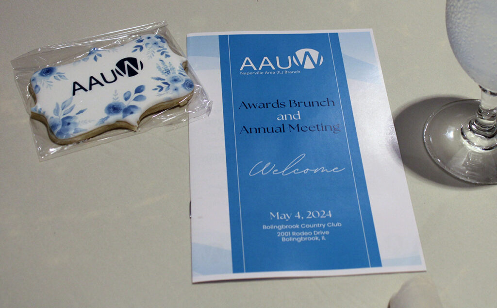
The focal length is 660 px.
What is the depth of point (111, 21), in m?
0.55
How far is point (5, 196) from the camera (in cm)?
46.6
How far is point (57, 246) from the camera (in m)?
0.45
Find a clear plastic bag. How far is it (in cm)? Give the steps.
Location: (81, 53)
Edge pixels: (17, 85), (205, 91)
Size in pixels = sqrt((205 - 17)**2 + (91 - 85)**2) = 188 px
Actual size ~ 14.5 cm
Distance = focal length * actual size / size in pixels = 660 * 14.5 / 188 = 50.9 cm
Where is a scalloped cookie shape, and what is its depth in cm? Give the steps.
Location: (108, 89)
Edge pixels: (31, 113), (185, 65)
Size in pixels = sqrt((185 - 31)**2 + (113 - 65)**2) = 161 px
Actual size ~ 12.0 cm
Distance = focal length * actual size / size in pixels = 660 * 12.0 / 161 = 49.2 cm
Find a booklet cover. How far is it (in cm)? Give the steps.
Location: (296, 159)
Edge pixels: (263, 34), (326, 274)
Size in pixels = sqrt((326 - 263)**2 + (274 - 34)**2) = 248 px
Actual size ~ 18.0 cm
Distance = focal length * actual size / size in pixels = 660 * 18.0 / 248 = 47.9 cm
